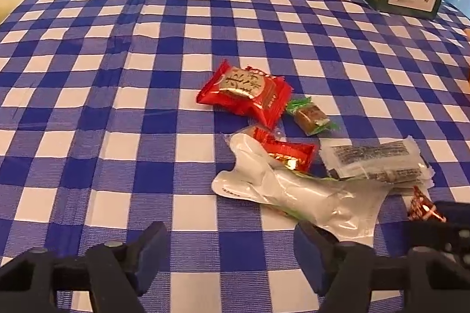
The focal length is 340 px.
**Question:** width of the red snack packet at x=247, y=91?
A) 24 millimeters B) 40 millimeters
**Answer:** B) 40 millimeters

**Question:** Check the length of the red snack packet at x=247, y=91.
A) 65 millimeters B) 94 millimeters
**Answer:** A) 65 millimeters

